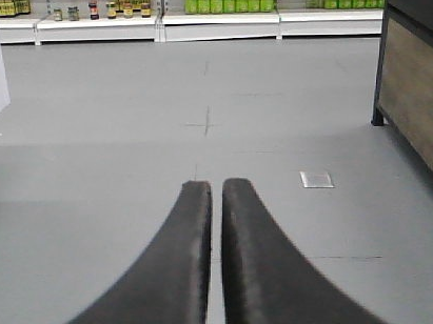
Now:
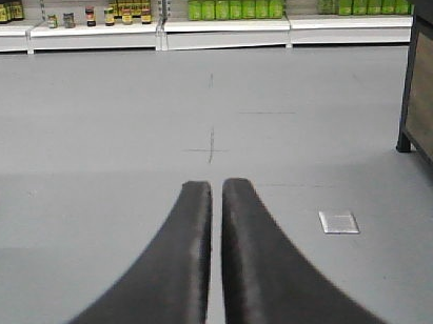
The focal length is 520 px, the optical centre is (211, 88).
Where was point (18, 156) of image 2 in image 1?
[33, 130]
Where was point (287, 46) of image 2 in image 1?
[277, 38]
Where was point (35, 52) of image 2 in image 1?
[42, 43]
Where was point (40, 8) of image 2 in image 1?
[46, 3]
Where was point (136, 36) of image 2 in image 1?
[136, 28]
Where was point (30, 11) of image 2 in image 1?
[36, 5]
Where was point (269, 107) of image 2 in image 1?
[259, 90]
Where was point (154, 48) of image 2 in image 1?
[153, 40]
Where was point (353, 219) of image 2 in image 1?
[329, 177]
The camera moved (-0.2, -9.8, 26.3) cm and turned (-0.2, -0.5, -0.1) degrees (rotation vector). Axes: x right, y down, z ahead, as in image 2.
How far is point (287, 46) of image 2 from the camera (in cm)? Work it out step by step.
Match in image 1: (277, 38)
Lens distortion: small
Corrected for the turn = (277, 38) rotated by (0.2, 0.5, 0.1) degrees = (282, 36)
Parallax in y = 36 - 46 = -10 px
Pixels from centre = 36 - 88 = -52 px
Depth = (focal length * move down - pixels from centre * move ahead) / parallax = (520 * (-9.8) - (-52) * 26.3) / (-10) = (-5096 - (-1367.6)) / (-10) = -3728.4 / (-10) = 372.8 cm
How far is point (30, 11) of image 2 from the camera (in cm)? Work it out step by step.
Match in image 1: (36, 5)
Lens distortion: small
Corrected for the turn = (36, 5) rotated by (0.2, 0.5, 0.1) degrees = (41, 3)
Parallax in x = 41 - 30 = 11 px
Pixels from centre = 41 - 211 = -170 px
Depth = (focal length * move right - pixels from centre * move ahead) / parallax = (520 * (-0.2) - (-170) * 26.3) / 11 = (-104 - (-4471)) / 11 = 4367 / 11 = 397.0 cm
